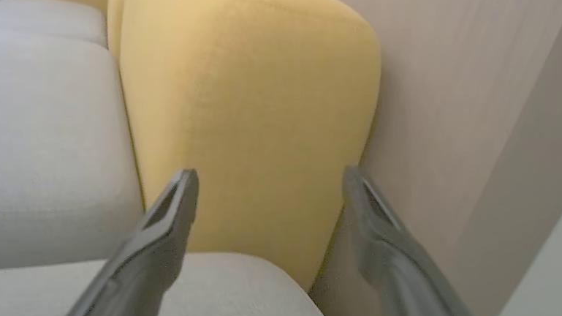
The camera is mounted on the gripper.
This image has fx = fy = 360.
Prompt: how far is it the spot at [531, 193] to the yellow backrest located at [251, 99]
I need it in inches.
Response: 15

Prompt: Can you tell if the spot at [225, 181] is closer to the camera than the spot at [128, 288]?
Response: no

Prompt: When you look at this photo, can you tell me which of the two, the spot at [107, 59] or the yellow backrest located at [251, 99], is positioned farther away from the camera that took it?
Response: spot at [107, 59]

